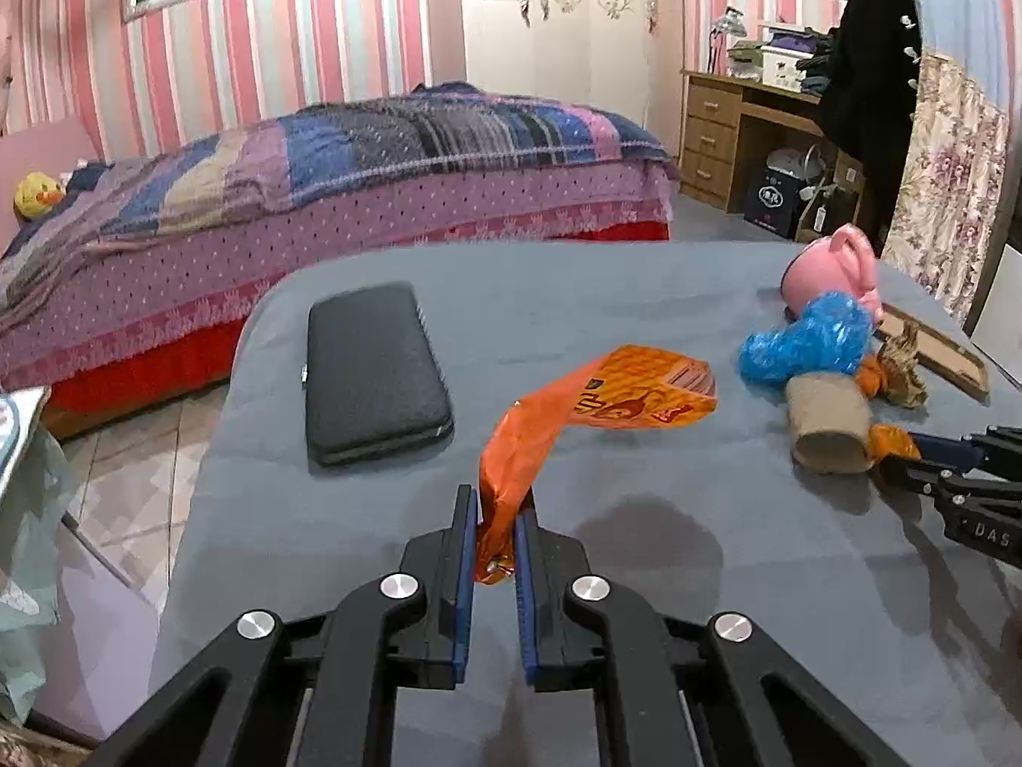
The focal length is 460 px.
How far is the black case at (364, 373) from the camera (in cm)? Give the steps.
Physical span ≈ 7.9 cm
Edge pixels: (305, 386), (434, 359)
Span in the image = √((434 - 305)² + (386 - 359)²) = 132 px
Distance from the camera = focal length × physical span / span in the image = 460 × 7.9 / 132 = 27.5 cm
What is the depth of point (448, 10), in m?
1.966
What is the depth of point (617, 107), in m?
2.416
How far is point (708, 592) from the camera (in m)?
0.166
